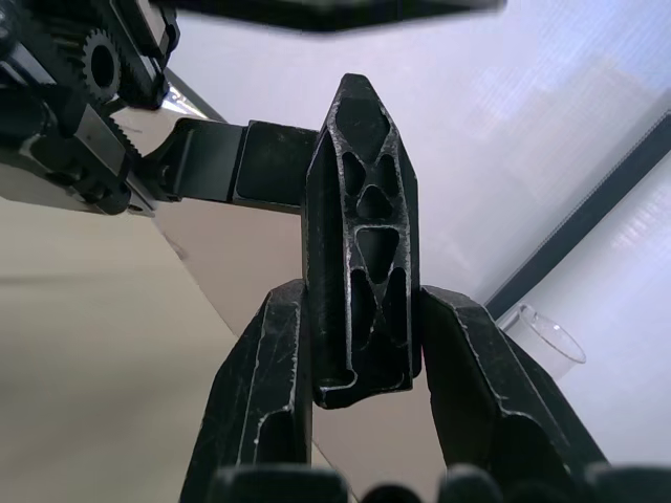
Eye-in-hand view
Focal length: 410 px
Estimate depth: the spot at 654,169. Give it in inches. About 26.2 in.
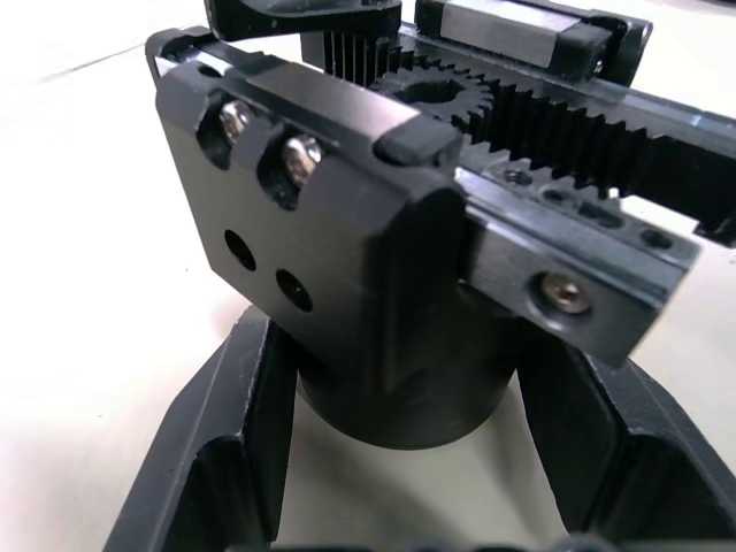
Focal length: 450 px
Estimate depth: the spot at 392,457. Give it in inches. About 3.5 in.
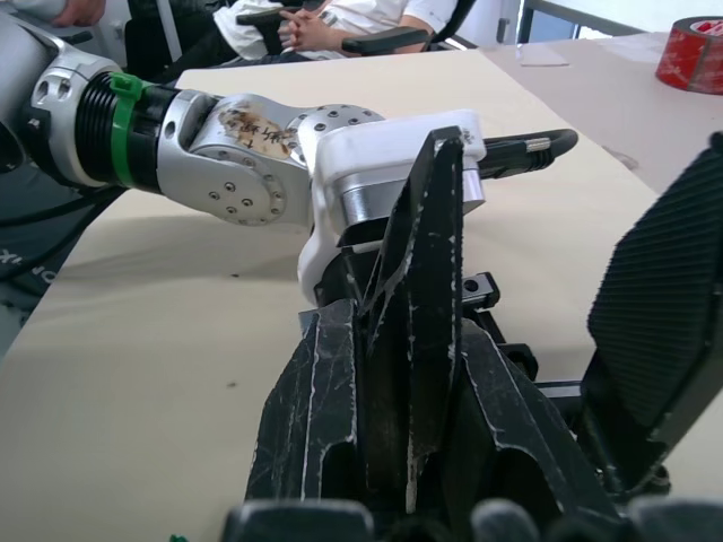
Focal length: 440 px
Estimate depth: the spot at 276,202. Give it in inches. About 8.6 in.
